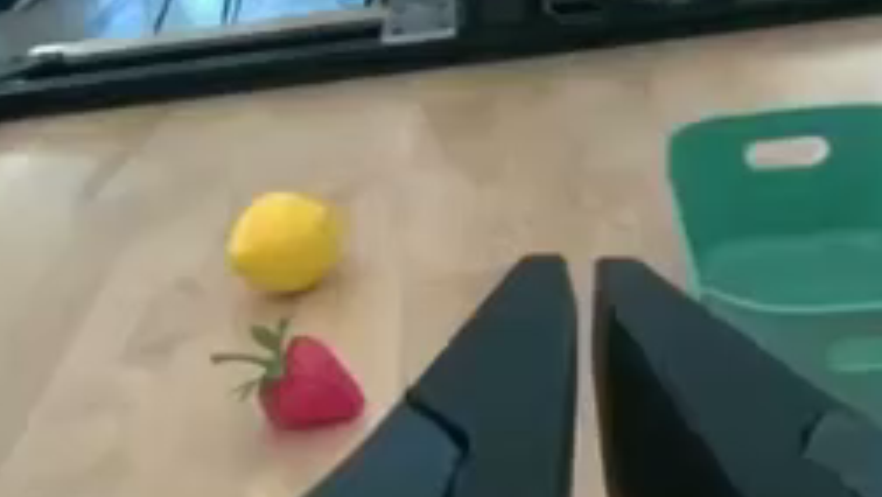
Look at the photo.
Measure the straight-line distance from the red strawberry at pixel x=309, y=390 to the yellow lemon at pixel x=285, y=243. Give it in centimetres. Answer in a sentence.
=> I'd say 10.0 cm.
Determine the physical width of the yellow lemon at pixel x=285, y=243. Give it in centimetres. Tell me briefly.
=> Somewhere near 4.6 cm.
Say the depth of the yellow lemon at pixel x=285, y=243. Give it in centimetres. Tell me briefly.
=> Around 47.8 cm.
